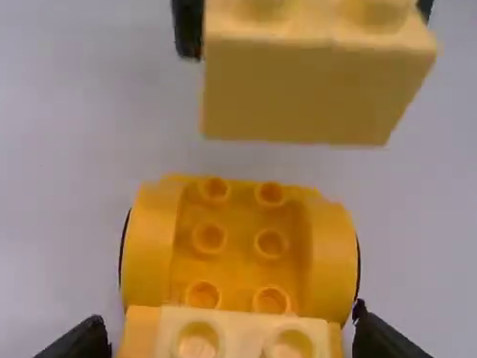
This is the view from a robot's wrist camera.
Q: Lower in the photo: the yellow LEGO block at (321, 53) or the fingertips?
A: the fingertips
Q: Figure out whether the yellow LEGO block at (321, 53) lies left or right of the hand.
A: right
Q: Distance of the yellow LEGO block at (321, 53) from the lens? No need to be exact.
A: 5 centimeters
